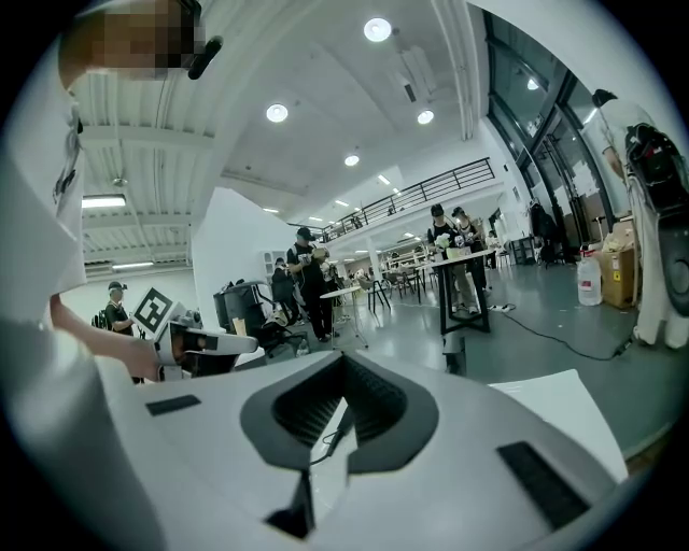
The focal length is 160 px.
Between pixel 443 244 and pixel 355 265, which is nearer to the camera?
pixel 443 244

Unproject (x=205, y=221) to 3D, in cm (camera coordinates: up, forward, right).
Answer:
(83.7, 224.4, -250.0)

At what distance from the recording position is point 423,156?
530.7 centimetres

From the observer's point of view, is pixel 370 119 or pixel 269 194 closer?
pixel 370 119

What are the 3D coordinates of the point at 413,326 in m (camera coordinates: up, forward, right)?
(-0.759, 1.936, 0.879)

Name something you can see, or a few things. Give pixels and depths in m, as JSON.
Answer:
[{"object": "faucet", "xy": [454, 349], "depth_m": 0.217}]

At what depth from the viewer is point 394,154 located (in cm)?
577.3

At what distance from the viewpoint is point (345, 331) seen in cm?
237.7

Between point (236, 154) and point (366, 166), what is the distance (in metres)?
5.307

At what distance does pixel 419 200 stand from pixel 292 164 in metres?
5.347

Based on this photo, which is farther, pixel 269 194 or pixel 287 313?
pixel 269 194

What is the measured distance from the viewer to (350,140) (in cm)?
507.4

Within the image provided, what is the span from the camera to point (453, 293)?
2.128 metres

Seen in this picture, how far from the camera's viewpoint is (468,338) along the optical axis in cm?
121.2

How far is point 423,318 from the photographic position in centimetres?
214.7

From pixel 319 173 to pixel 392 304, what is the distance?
20.710ft

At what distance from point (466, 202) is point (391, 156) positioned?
11.871ft

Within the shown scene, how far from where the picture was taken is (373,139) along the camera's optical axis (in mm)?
5117
